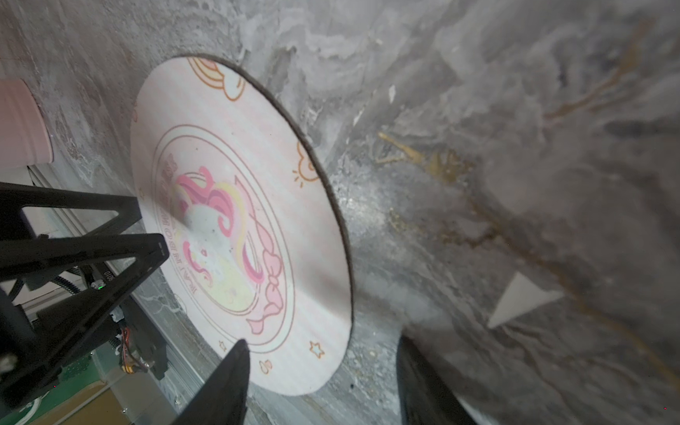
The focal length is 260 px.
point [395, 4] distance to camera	0.065 m
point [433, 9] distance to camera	0.061 m
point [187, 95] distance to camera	0.117 m
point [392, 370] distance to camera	0.105 m
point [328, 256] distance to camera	0.104 m
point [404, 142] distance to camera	0.074 m
